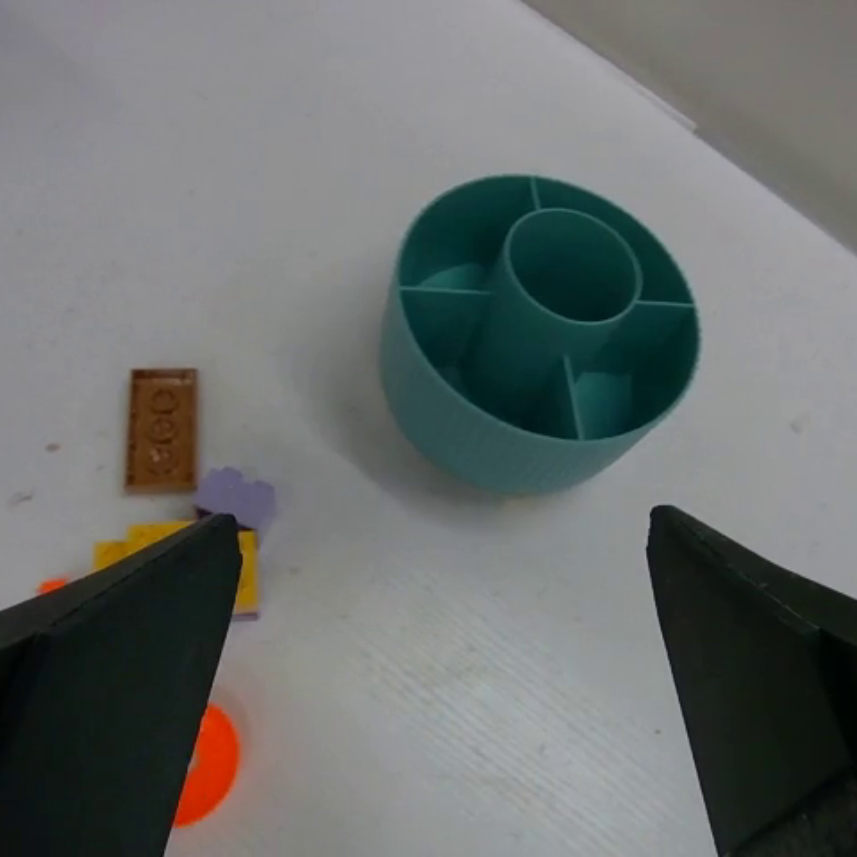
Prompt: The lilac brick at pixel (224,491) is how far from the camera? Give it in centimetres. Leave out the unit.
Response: 31.6

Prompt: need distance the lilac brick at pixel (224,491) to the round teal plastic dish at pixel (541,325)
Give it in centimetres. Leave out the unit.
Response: 15.9

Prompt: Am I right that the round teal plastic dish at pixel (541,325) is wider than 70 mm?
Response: yes

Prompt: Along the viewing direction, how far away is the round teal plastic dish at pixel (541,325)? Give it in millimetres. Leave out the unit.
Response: 298

